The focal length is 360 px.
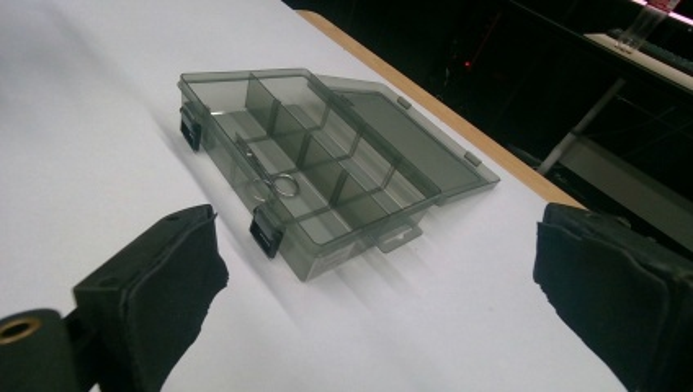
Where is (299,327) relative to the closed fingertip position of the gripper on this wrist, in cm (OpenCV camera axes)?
(-3.6, 7.2, 9.9)

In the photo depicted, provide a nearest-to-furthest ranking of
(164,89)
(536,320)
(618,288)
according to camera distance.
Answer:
(618,288), (536,320), (164,89)

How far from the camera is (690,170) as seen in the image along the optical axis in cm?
133.9

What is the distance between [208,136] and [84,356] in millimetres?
238

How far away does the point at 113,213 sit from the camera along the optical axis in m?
0.225

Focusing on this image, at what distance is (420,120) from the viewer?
0.445m

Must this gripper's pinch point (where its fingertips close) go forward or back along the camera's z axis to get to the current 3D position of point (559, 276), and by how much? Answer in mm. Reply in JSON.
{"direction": "back", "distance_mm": 31}

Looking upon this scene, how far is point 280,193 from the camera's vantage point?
0.923ft

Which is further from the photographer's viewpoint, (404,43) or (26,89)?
(404,43)

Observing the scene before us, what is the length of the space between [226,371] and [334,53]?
0.469m

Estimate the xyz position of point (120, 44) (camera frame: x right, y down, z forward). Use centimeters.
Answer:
(-23.3, -15.6, 36.4)

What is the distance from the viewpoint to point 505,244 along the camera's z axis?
33.2 centimetres

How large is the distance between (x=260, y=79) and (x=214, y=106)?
0.050m

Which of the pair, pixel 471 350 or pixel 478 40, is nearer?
pixel 471 350

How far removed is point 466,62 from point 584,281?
6.912 feet

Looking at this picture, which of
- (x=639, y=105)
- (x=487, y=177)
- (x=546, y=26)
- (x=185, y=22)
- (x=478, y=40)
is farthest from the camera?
(x=478, y=40)

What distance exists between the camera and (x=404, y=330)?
232mm

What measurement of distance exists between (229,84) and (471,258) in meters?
0.262

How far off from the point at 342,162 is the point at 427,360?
18.6 centimetres

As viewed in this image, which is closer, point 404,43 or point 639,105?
point 639,105

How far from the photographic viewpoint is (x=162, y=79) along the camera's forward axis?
34.6 cm

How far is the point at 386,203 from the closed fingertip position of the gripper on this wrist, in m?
0.203

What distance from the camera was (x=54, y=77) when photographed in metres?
0.298

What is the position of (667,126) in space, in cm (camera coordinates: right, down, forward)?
(121.3, -26.1, 133.0)

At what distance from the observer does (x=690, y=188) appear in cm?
135.4

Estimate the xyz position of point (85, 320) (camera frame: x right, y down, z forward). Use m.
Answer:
(-0.042, 0.020, 0.057)

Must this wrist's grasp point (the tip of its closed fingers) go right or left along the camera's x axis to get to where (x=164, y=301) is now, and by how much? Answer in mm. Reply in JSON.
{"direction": "left", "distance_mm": 43}
